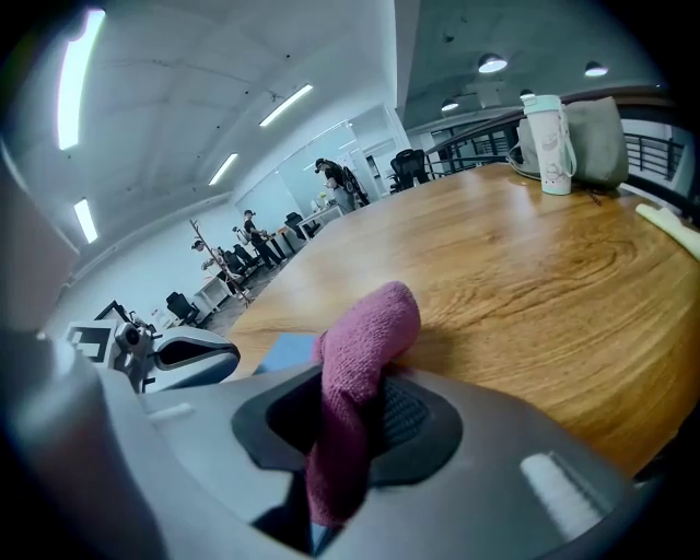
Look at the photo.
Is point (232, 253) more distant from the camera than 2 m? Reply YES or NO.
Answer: YES
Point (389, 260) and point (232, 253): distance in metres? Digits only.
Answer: 5.57
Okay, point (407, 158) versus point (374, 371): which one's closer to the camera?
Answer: point (374, 371)
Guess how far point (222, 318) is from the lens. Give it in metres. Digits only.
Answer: 2.97
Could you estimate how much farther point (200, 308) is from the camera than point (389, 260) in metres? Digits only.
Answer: 3.16
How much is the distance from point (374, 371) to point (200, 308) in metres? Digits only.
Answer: 5.18
